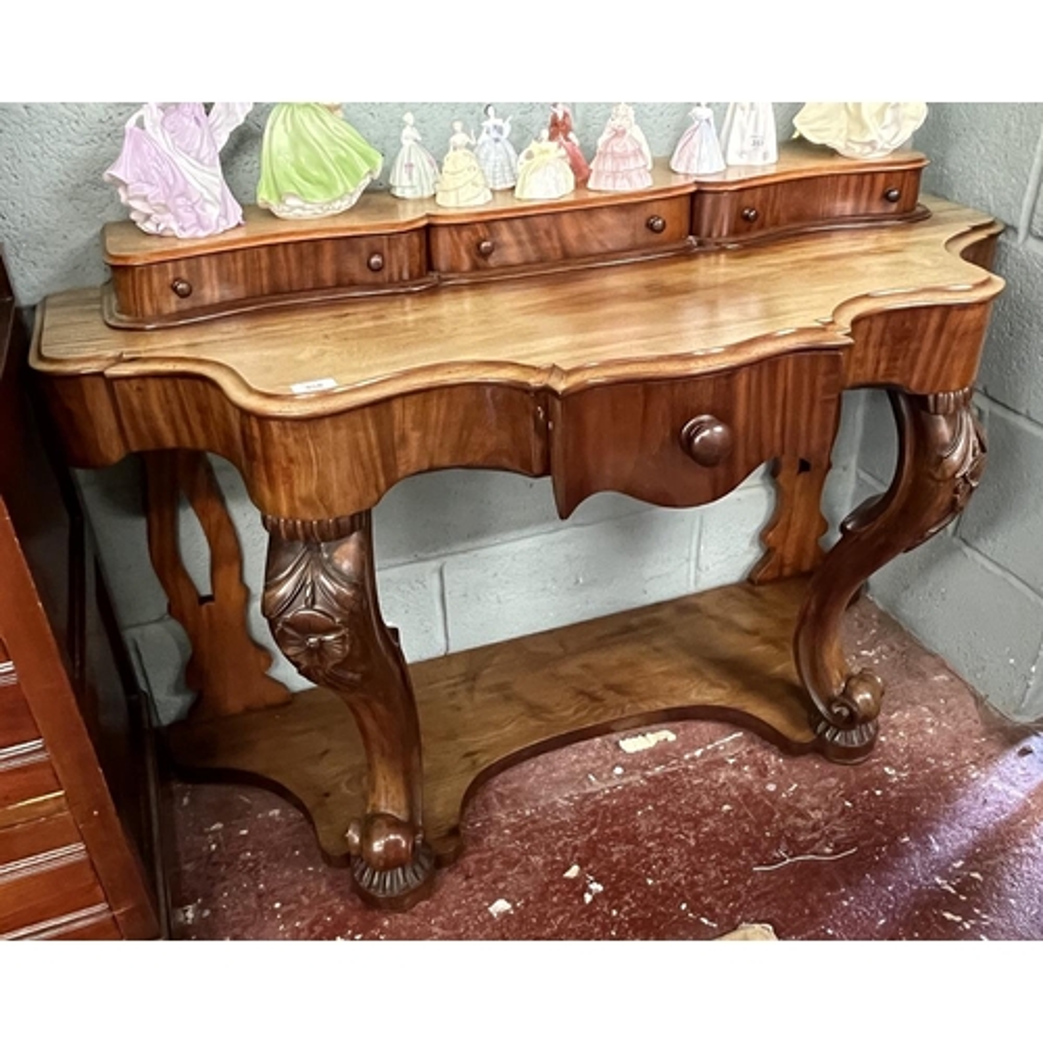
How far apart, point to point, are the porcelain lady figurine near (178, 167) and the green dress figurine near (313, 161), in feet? approximately 0.6 feet
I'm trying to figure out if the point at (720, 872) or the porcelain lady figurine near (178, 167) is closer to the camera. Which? the porcelain lady figurine near (178, 167)
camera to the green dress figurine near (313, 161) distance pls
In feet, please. approximately 6.6 feet
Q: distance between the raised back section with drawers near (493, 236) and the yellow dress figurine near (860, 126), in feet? approximately 1.8 feet
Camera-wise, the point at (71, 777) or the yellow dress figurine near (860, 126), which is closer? the point at (71, 777)
